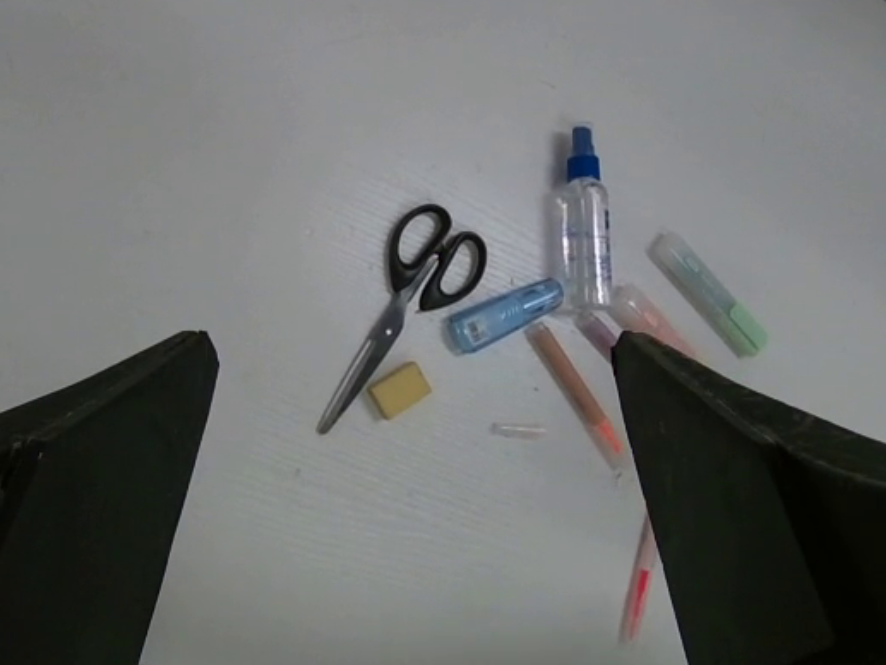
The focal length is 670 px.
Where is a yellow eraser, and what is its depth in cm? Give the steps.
Position in the image: (403, 389)
Edges: (377, 404), (424, 375)
Size in pixels = √((424 − 377)² + (404 − 375)²) = 55 px
True size ≈ 3.3 cm
Depth = focal length × true size ÷ size in pixels = 670 × 3.3 ÷ 55 = 40.2 cm
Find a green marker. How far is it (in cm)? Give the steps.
Position in the image: (669, 252)
Edges: (657, 238), (758, 350)
Size in pixels = √((758 − 657)² + (350 − 238)²) = 151 px
True size ≈ 11.5 cm
Depth = focal length × true size ÷ size in pixels = 670 × 11.5 ÷ 151 = 51.0 cm
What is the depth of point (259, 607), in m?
0.368
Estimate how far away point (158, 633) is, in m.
0.348
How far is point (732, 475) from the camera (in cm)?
9.2
